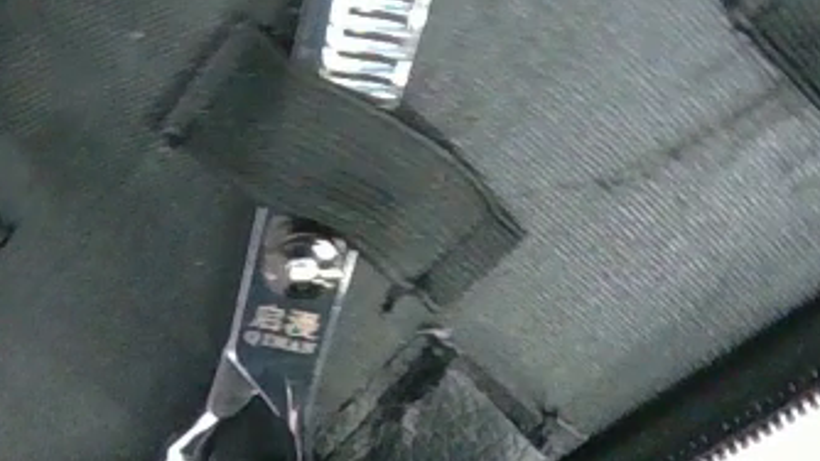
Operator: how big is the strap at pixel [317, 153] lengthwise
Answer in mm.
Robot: My estimate is 43 mm.
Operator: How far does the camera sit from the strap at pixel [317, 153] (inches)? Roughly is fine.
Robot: Roughly 5 in.
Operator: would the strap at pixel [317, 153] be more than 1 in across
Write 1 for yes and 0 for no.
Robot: 0
